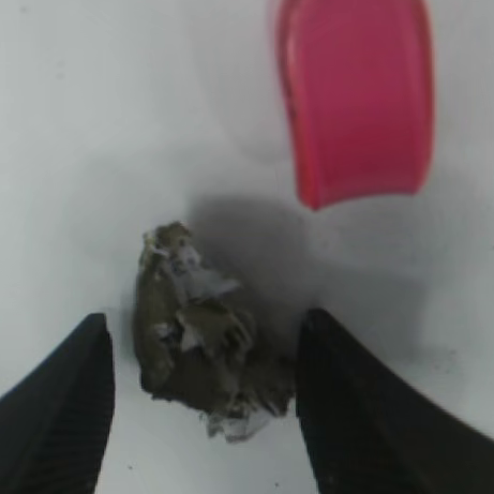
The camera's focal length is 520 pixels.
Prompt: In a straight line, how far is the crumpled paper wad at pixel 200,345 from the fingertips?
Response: Estimated at 18 millimeters.

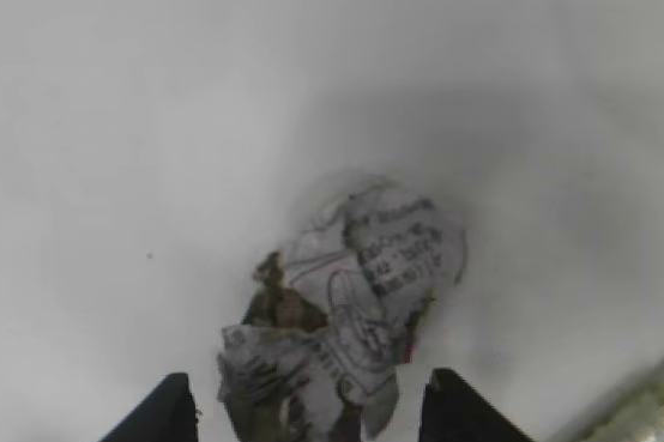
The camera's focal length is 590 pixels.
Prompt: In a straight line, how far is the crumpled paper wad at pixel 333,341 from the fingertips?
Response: Estimated at 16 millimeters.

